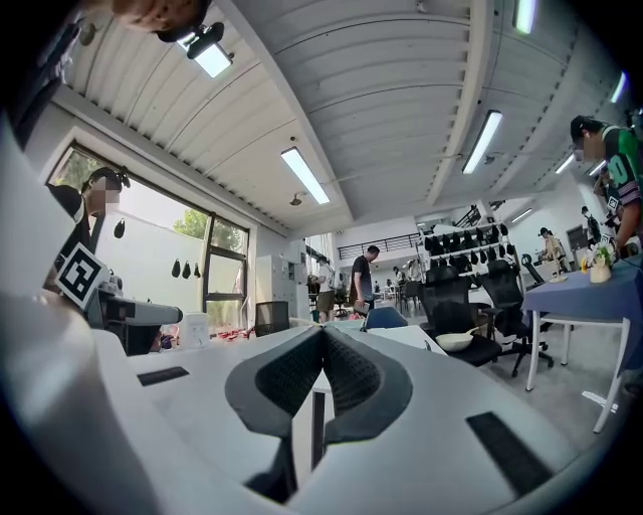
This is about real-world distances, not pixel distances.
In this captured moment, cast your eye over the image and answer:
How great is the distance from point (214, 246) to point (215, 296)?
3.054 ft

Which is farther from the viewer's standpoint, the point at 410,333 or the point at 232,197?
the point at 232,197

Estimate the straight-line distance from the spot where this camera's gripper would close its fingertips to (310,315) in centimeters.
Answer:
400.4

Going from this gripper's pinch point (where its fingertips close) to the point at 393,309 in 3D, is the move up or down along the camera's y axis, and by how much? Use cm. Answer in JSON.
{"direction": "down", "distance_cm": 54.5}

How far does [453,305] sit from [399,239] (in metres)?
4.037

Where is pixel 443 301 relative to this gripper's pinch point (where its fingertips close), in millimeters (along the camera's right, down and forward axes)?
(1176, 396, 1101)

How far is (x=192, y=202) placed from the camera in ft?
7.109

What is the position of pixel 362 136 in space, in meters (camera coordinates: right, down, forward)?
(0.526, -1.582, 1.690)

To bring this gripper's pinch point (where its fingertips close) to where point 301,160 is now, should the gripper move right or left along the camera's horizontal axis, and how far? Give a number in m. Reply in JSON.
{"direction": "left", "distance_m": 0.241}

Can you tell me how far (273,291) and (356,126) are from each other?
2947 millimetres

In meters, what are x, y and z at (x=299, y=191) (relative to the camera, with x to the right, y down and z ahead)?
(-0.443, -1.229, 2.803)

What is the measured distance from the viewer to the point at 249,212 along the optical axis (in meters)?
2.996

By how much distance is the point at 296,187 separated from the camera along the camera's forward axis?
8.792ft

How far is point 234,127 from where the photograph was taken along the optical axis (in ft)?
4.406

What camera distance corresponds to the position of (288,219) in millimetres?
3923

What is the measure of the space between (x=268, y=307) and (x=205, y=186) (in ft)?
7.362

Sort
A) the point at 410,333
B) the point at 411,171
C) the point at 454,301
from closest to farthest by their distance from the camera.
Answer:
the point at 410,333, the point at 454,301, the point at 411,171

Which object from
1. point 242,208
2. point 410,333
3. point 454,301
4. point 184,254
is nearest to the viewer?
point 410,333

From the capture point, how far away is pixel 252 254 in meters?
3.137

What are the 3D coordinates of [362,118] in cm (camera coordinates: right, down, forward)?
(47.2, -163.6, 142.2)

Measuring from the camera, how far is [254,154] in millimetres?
1810

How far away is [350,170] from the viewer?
7.663ft

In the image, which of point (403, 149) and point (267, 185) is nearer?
point (403, 149)

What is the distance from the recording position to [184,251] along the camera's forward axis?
2019 mm

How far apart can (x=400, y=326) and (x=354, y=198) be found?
2.649m

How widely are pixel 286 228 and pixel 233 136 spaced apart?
9.832 ft

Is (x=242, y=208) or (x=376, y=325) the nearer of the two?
(x=376, y=325)
